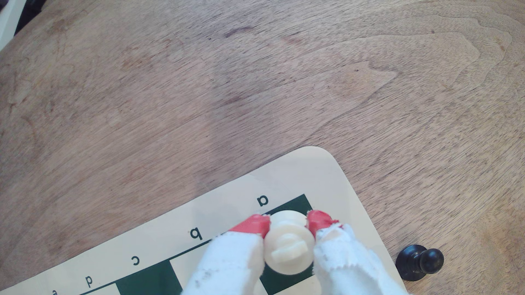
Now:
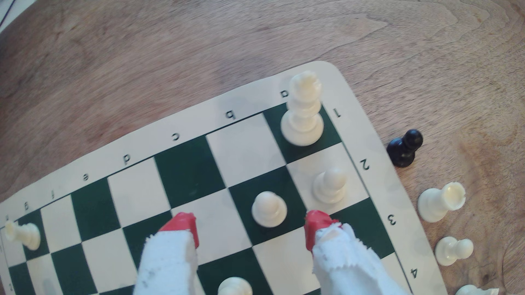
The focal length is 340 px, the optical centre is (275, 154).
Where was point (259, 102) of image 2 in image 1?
[230, 213]
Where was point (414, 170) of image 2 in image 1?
[429, 280]
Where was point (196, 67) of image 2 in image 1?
[150, 164]
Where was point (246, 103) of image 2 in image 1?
[214, 217]
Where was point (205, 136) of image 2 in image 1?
[171, 260]
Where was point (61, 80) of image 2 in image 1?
[16, 170]
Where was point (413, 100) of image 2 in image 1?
[432, 185]
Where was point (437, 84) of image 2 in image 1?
[461, 156]
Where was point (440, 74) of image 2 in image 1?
[464, 140]
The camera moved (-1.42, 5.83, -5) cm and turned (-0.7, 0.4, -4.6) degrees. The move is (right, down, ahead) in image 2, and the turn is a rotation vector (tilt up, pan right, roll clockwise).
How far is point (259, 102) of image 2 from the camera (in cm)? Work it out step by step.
Match in image 1: (230, 213)
Lens distortion: small
Without the rotation = (230, 213) rotated by (0.7, -0.4, 4.6) degrees = (223, 205)
Parallax in y = 205 - 102 = 103 px
Pixels from centre = 205 - 154 = 51 px
Depth = (focal length * move down - pixels from centre * move ahead) / parallax = (340 * 5.83 - 51 * (-5)) / 103 = (1982.2 - (-255)) / 103 = 2237.2 / 103 = 21.7 cm
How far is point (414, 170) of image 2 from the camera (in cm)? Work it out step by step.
Match in image 1: (429, 280)
Lens distortion: too large to triangulate
Depth by eye: about 19.6 cm
